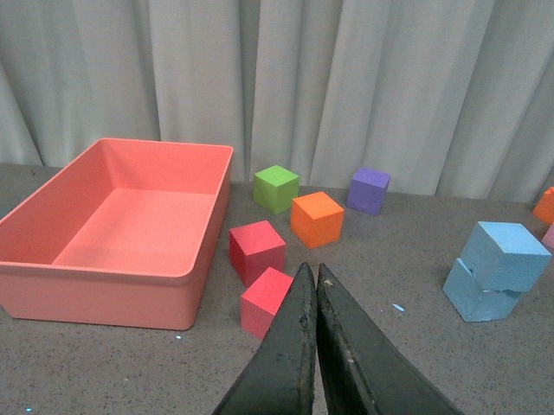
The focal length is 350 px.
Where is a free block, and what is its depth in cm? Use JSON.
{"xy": [256, 246], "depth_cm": 45.7}
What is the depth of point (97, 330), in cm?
40.7
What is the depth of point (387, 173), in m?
0.70
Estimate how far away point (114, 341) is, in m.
0.40
